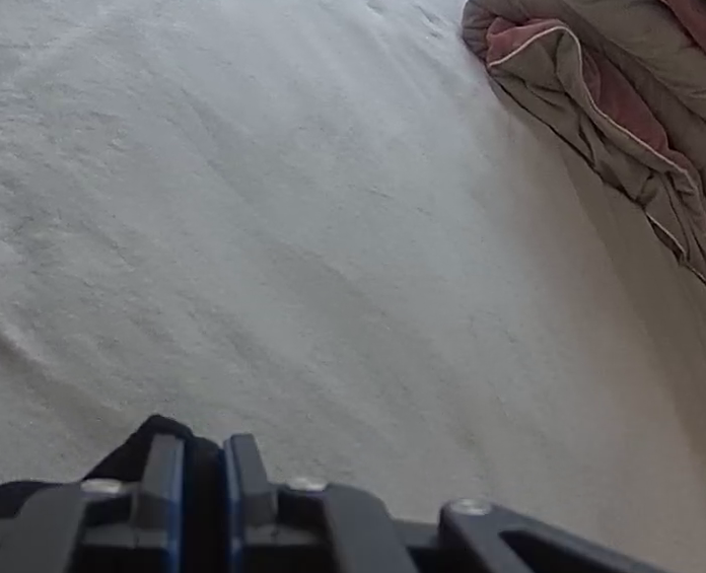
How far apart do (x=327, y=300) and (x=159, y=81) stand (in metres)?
0.132

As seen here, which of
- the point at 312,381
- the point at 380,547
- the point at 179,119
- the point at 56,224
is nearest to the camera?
the point at 380,547

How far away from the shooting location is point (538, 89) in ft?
2.300

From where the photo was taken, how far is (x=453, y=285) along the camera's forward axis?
0.393 metres

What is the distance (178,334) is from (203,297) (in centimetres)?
2.2

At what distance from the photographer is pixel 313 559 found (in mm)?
95

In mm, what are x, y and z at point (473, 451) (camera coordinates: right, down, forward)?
(53, 70, 319)

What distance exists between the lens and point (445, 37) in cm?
68.8

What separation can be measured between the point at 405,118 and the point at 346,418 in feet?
0.878

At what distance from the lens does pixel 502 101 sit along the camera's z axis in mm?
669

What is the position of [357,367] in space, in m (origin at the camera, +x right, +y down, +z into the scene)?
(0.002, 0.032, 0.303)

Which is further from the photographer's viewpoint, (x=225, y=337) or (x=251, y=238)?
(x=251, y=238)

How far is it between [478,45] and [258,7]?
0.317 m

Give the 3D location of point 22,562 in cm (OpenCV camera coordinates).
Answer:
(-3.5, 3.1, 7.4)

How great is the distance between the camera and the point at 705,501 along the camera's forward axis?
17.26 inches

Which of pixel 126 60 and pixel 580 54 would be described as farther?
pixel 580 54

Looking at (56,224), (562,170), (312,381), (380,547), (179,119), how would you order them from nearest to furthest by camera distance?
(380,547), (56,224), (312,381), (179,119), (562,170)

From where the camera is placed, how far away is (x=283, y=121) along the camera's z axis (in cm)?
39.1

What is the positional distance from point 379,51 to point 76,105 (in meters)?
0.308

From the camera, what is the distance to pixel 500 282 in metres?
0.432

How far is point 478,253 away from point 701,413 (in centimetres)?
23.5

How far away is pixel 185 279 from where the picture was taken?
272mm

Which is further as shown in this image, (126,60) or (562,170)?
(562,170)
